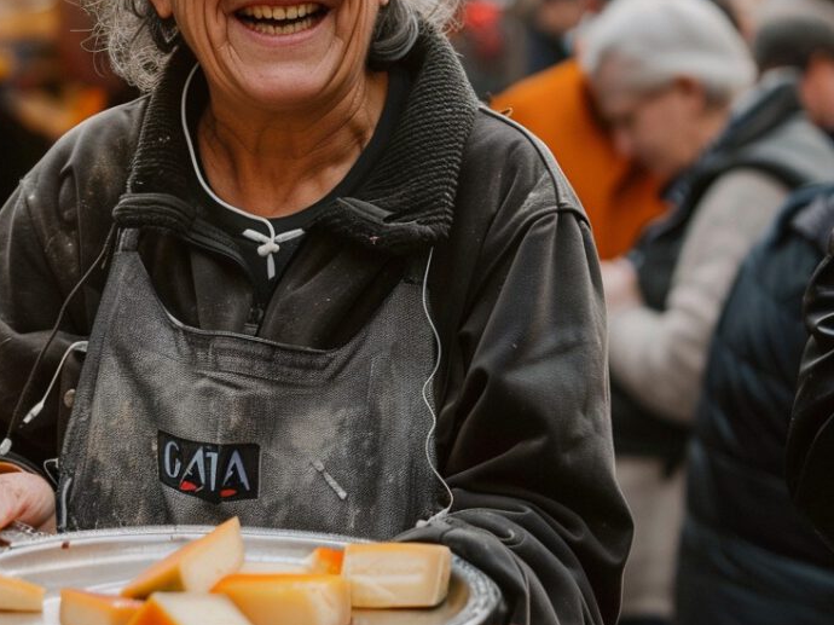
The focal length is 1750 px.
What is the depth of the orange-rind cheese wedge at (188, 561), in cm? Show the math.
Opposite edges: (123, 595), (238, 520)
Real size: about 12.3 cm
Apparent size = sqrt((238 - 123)^2 + (595 - 520)^2) = 137 px
Depth = focal length * real size / apparent size = 1750 * 12.3 / 137 = 157.1 cm
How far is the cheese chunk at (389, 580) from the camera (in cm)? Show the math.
Opposite edges: (340, 575), (451, 575)
Real size: about 9.6 cm
Apparent size = 451 - 340 = 111 px
Depth = focal length * real size / apparent size = 1750 * 9.6 / 111 = 151.4 cm
